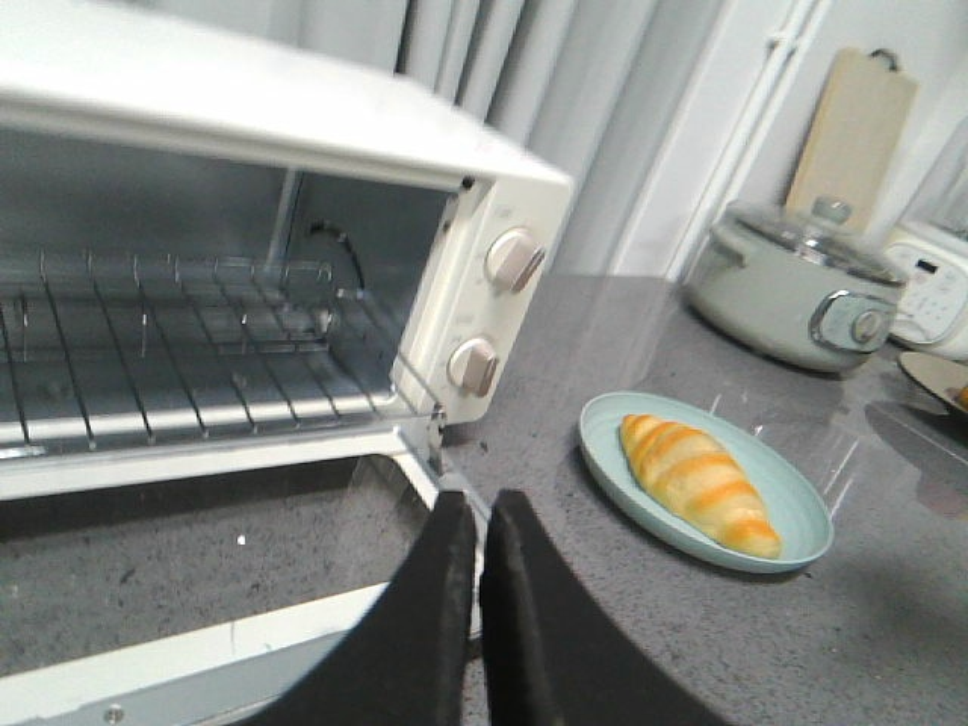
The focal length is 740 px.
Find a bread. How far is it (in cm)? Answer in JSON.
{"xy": [681, 465], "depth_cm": 54.9}
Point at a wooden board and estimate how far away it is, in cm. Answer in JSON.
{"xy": [865, 102], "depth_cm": 110.8}
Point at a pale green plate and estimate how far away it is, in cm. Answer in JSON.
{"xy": [797, 513], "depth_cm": 59.5}
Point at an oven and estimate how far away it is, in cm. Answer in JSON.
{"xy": [274, 256], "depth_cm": 59.2}
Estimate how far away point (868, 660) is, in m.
0.470
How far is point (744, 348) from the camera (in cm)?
91.4
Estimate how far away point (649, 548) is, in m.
0.499
